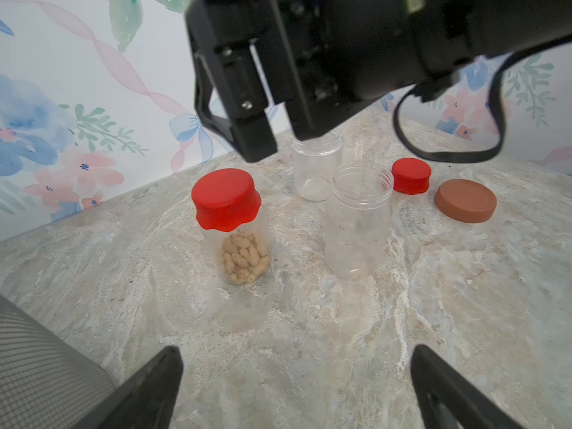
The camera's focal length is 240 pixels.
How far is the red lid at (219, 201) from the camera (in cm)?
23.6
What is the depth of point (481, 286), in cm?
29.2
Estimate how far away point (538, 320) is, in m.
0.261
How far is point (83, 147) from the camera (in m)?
0.440
